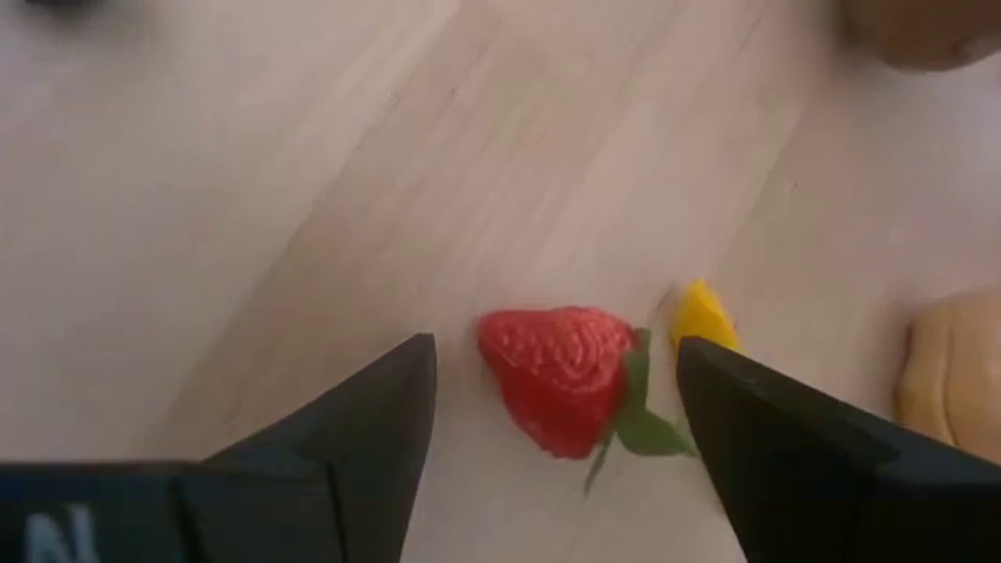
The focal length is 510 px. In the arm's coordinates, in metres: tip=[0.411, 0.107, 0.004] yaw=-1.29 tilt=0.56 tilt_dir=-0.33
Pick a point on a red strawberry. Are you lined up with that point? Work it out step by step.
Red strawberry: at (551, 351)
Spot straight below the gripper: (547, 364)
Gap right in the picture ≈ -0.002 m
Gap up in the picture ≈ 0.003 m
Picture right, in the arm's axes = (cos(yaw), sin(yaw)) = (cos(-1.29), sin(-1.29)) = (0.277, -0.961)
Picture up, in the arm's axes = (-sin(yaw), cos(yaw)) = (0.961, 0.277)
Move = gap right × picture right + gap up × picture up = -0.002 × (0.277, -0.961) + 0.003 × (0.961, 0.277) = (0.002, 0.003) m
New position = tip + move = (0.411, 0.107) + (0.002, 0.003) = (0.413, 0.110) m
Length of the move = √(0.002² + 0.003²) = 0.004 m
Lined up (within 0.02 m)? 0.004 < 0.02, so yes
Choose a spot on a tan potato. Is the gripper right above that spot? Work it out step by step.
Tan potato: at (950, 382)
Spot straight below the gripper: (547, 364)
Gap right in the picture ≈ 0.116 m
Gap up in the picture ≈ -0.008 m
Picture right, in the arm's axes = (cos(yaw), sin(yaw)) = (cos(-1.29), sin(-1.29)) = (0.277, -0.961)
Picture up, in the arm's axes = (-sin(yaw), cos(yaw)) = (0.961, 0.277)
Move = gap right × picture right + gap up × picture up = 0.116 × (0.277, -0.961) + (-0.008) × (0.961, 0.277) = (0.024, -0.114) m
New position = tip + move = (0.411, 0.107) + (0.024, -0.114) = (0.435, -0.007) m
Length of the move = √(0.024² + (-0.114)²) = 0.116 m
Lined up (within 0.02 m)? 0.116 ≥ 0.02, so no
